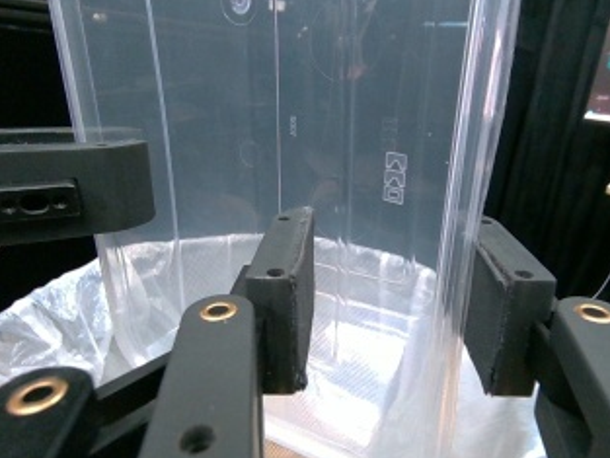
(1) Estimate how far from the lens the spot at (534, 94) is. [centimeters] Reply in plain English.
Solution: I'd estimate 176.9 cm.
(2) How far into the scene is the spot at (556, 306), counting from the camera? [centimeters] Reply in plain English.
Solution: That's 7.0 cm.
(3) Work out how far the spot at (581, 285) is from the spot at (556, 306). [centimeters] Reply in plain English.
Solution: Looks like 209.8 cm.
(4) Which is farther from the spot the photo was taken from, the spot at (595, 106) or the spot at (581, 285)? Reply in plain English.
Solution: The spot at (581, 285) is further away.
